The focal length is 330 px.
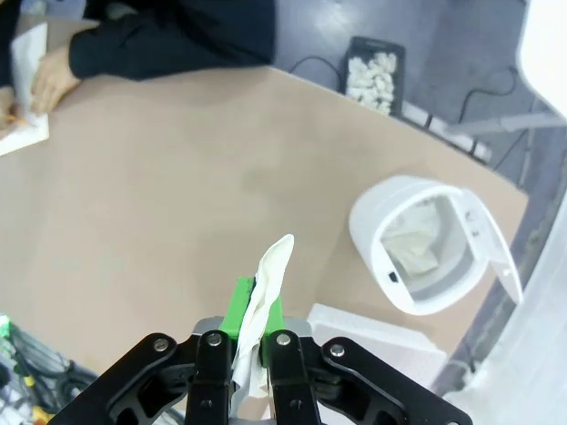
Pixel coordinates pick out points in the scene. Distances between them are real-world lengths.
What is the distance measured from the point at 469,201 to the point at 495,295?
1.456 m

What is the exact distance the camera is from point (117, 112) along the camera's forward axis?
16.66 inches

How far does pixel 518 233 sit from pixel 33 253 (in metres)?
1.826

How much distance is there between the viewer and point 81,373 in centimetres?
67.7

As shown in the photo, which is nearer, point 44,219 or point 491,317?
point 44,219

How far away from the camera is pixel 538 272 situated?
1290 mm

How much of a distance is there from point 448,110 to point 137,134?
1264mm

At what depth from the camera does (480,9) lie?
1.154 metres

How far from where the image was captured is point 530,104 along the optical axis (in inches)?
48.25

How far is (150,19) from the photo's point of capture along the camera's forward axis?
1.116 ft

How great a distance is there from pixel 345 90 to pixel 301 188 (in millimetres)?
924

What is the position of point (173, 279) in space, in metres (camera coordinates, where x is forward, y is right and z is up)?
(0.469, -0.164, -0.100)

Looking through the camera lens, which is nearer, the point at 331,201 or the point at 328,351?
the point at 328,351

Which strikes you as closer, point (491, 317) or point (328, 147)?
point (328, 147)

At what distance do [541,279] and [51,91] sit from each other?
74.56 inches

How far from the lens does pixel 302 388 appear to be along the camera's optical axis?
83 mm

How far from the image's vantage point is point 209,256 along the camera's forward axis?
0.461 metres

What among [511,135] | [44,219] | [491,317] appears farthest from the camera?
[491,317]

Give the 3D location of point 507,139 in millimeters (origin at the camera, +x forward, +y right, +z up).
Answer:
(1264, 1034, 345)

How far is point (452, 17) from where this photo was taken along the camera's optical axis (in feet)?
3.850

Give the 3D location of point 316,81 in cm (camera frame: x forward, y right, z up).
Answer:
(124.8, 12.9, 52.2)

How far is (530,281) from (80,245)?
1.818 m

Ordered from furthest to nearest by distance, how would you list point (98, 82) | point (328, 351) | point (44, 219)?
point (44, 219)
point (98, 82)
point (328, 351)
